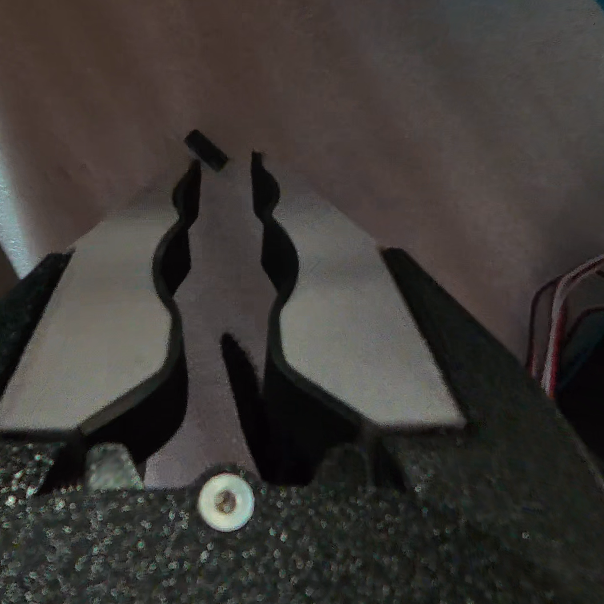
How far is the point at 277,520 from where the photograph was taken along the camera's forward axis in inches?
2.21

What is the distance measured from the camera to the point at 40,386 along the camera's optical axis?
0.220ft

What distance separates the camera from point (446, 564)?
0.06 metres

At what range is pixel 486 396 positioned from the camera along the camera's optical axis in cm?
7.6

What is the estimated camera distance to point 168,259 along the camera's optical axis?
9.4cm

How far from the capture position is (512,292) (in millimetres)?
178

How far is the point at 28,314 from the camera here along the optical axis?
0.08m

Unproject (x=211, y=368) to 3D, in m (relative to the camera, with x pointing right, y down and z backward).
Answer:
(-0.032, 0.020, -0.159)

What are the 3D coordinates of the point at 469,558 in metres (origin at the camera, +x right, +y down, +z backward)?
(0.016, 0.025, -0.057)

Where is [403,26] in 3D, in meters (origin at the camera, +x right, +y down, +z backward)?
(0.036, -0.100, -0.155)

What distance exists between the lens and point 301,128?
0.15 metres

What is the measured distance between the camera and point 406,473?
6.6cm
